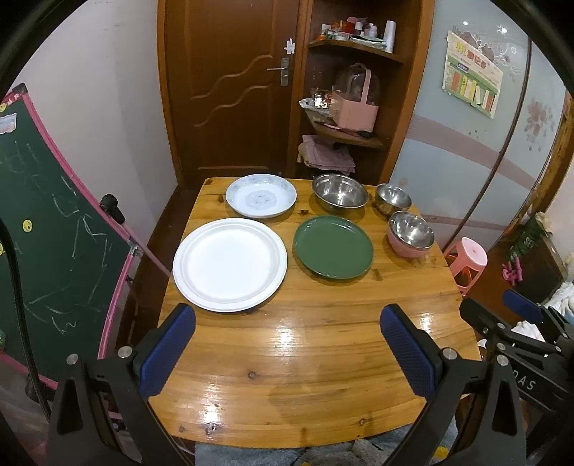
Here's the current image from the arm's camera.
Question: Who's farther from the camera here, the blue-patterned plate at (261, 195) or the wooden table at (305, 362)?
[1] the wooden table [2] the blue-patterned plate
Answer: 2

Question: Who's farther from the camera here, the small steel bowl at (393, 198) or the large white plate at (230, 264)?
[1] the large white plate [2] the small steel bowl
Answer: 2

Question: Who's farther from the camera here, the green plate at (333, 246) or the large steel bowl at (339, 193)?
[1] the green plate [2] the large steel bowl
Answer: 2

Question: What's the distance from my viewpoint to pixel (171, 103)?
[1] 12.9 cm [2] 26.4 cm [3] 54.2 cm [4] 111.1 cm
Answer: 4

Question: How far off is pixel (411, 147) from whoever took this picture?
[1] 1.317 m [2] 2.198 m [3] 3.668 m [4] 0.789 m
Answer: 4

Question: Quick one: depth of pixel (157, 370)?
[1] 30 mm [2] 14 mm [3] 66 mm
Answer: 3

